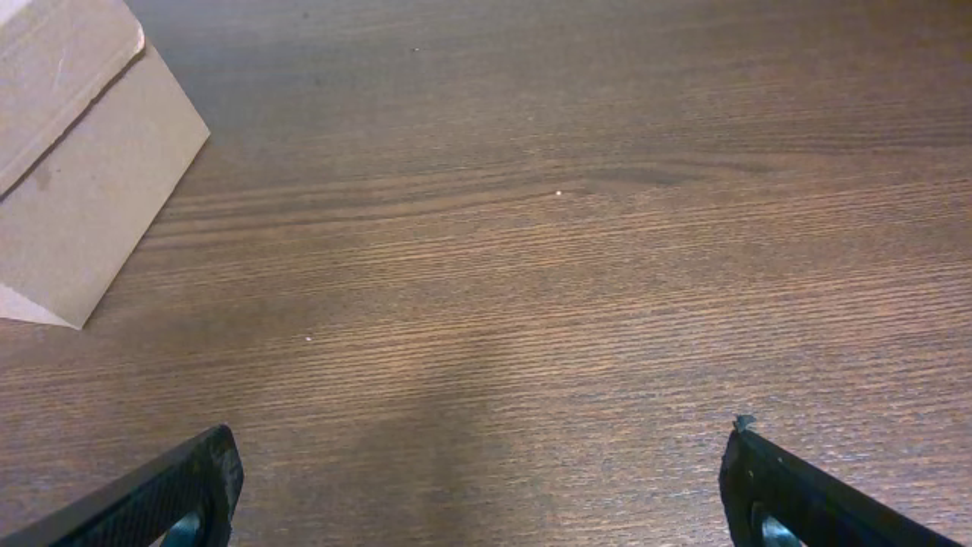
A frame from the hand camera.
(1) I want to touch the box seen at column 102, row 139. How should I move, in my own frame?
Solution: Left 17.7 cm, then up 3.3 cm, then forward 15.8 cm.
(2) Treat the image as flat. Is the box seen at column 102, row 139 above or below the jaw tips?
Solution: Above.
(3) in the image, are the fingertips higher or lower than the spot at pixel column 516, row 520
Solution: Higher.
